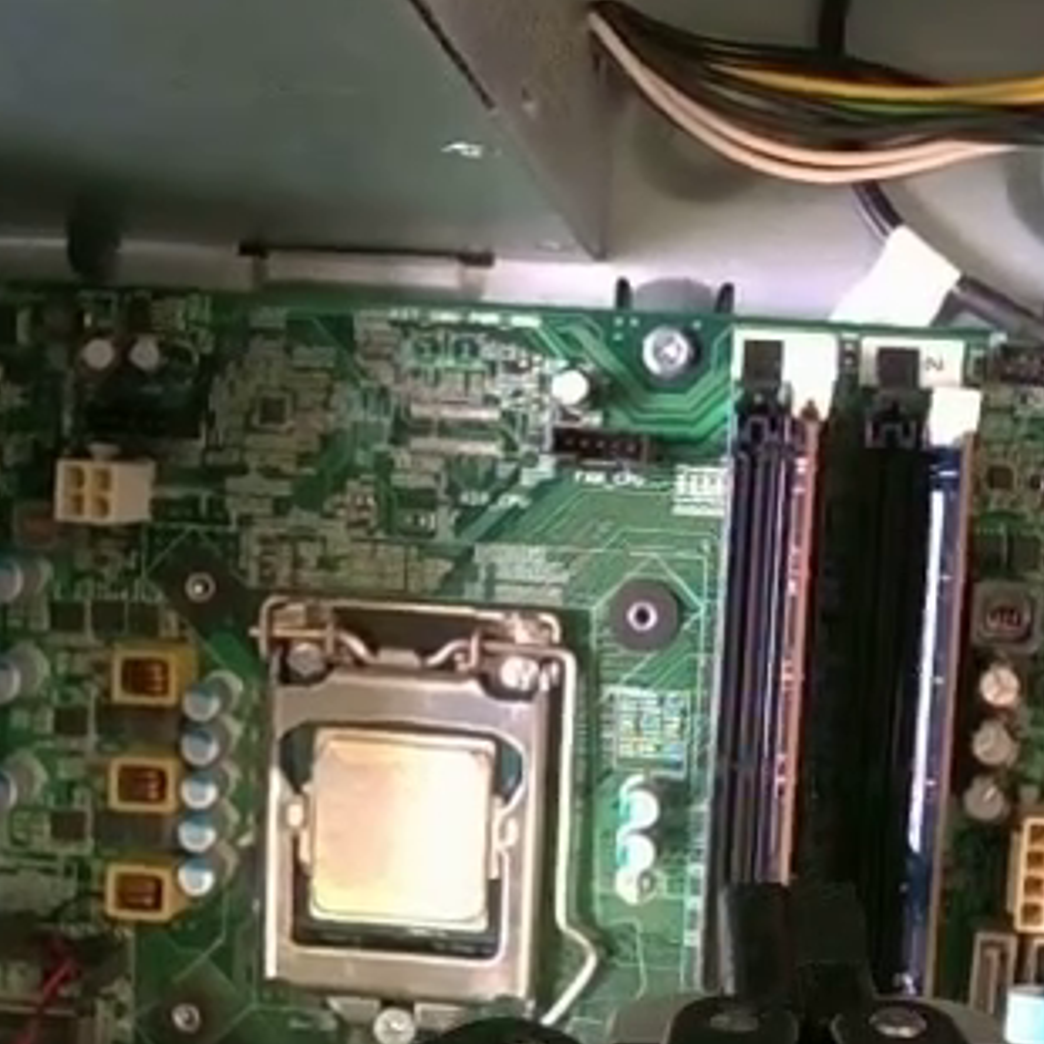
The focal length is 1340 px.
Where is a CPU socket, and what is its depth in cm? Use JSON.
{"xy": [426, 722], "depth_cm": 21.9}
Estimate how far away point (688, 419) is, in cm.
21.8
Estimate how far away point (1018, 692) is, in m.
0.210
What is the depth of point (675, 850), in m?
0.223
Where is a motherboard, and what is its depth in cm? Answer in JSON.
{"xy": [186, 698], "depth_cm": 21.8}
